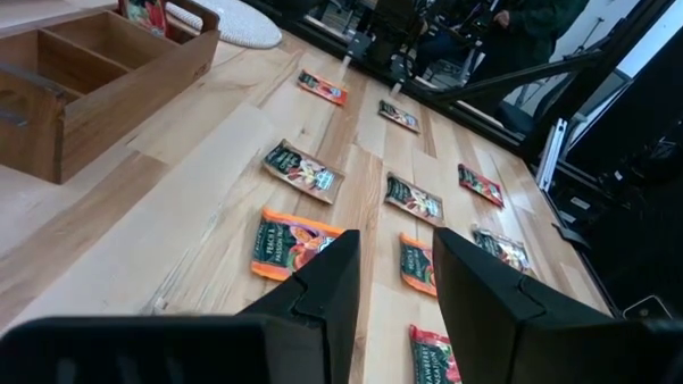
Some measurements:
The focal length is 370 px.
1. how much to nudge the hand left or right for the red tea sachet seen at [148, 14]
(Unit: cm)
left 22.2 cm
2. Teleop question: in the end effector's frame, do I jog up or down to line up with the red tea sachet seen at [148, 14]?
up
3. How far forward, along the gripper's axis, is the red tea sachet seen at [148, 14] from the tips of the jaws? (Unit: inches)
11.4 in
